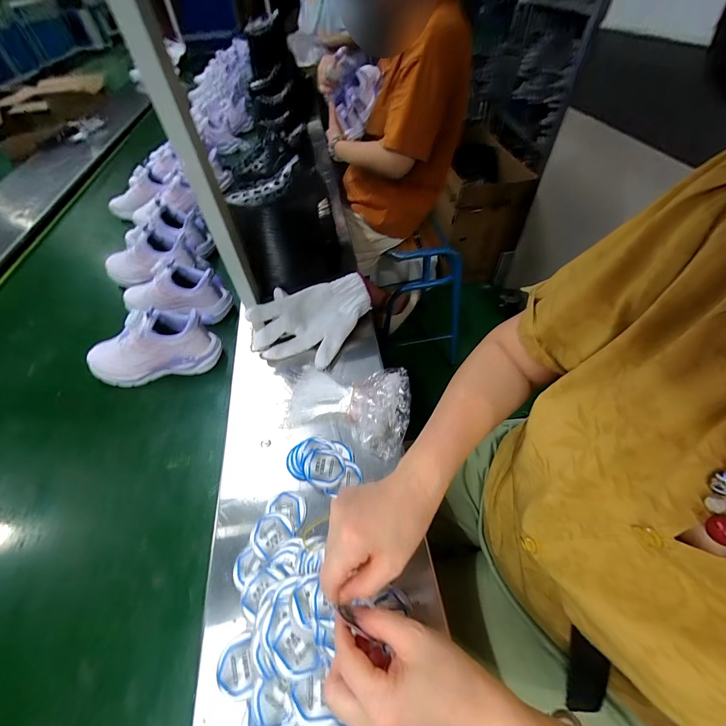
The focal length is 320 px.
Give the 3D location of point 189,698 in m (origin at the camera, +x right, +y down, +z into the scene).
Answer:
(-0.165, 0.318, 0.306)

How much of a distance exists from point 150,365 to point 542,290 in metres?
0.557

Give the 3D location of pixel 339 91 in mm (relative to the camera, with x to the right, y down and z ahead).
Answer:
(-63, -722, 860)

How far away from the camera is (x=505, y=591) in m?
0.422

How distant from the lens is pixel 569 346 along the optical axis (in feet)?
0.928

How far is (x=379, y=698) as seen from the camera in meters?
0.208

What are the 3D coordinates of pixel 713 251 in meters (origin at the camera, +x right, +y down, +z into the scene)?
(0.195, -0.062, 0.180)

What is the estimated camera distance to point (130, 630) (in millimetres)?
333

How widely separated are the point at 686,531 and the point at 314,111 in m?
2.412

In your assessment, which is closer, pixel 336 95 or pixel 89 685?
pixel 89 685

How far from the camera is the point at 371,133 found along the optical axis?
2.871 feet

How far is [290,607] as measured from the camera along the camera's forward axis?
31.4 centimetres

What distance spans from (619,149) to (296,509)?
56.33 inches

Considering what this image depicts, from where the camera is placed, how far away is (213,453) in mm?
450

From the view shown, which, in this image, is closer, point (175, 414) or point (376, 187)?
point (175, 414)

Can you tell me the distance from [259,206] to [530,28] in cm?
166.7

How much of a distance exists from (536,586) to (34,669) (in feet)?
1.703

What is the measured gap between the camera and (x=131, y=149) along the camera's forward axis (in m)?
1.111

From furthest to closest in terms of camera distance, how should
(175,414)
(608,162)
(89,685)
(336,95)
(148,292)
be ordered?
(608,162) → (336,95) → (148,292) → (175,414) → (89,685)

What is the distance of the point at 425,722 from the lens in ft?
0.669

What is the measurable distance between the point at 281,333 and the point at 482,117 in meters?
1.912

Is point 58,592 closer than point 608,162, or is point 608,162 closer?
point 58,592

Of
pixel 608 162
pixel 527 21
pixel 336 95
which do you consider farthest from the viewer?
pixel 527 21
